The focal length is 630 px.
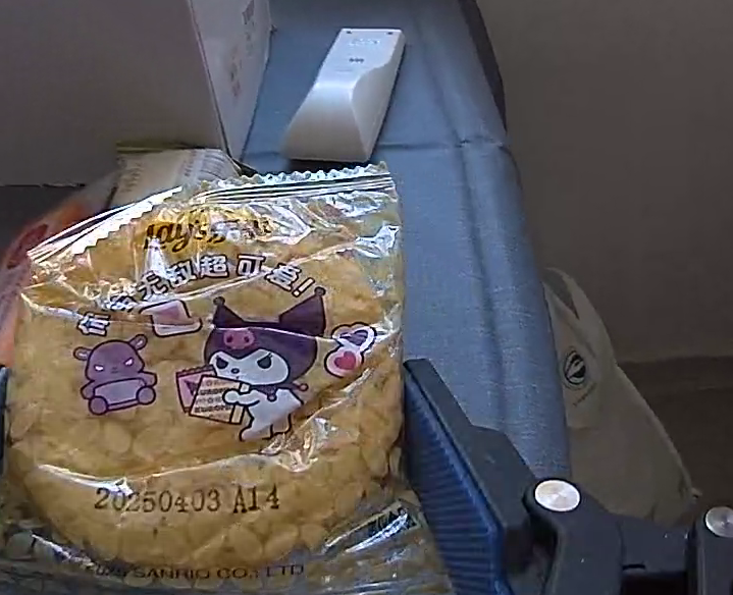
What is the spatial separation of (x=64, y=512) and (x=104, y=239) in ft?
0.175

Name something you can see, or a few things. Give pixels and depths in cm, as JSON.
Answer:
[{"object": "round yellow cracker packet", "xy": [209, 299], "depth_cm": 11.0}, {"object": "open white box", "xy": [27, 84], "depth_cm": 26.3}, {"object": "white remote", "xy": [347, 94], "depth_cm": 30.6}, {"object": "plastic bag", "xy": [606, 389], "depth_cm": 65.7}]

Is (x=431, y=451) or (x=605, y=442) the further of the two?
(x=605, y=442)

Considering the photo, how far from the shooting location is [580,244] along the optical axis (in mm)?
718

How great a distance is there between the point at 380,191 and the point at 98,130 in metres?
0.207

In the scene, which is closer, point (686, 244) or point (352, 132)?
point (352, 132)

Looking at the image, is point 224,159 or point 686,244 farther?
point 686,244

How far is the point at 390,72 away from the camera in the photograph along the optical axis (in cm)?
35.6

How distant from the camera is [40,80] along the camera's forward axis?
0.262m

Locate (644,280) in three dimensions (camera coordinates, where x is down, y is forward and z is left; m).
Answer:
(-0.010, 0.763, -0.367)

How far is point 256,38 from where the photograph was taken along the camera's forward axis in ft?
1.184

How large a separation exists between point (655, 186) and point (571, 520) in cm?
66.3

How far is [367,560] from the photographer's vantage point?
0.322ft

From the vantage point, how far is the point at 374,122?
31.6 cm

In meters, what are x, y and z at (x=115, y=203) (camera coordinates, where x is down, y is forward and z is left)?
(-0.037, 0.233, 0.099)

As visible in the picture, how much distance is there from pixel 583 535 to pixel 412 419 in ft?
0.129

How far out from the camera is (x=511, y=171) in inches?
12.14

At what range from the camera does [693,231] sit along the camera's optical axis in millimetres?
699
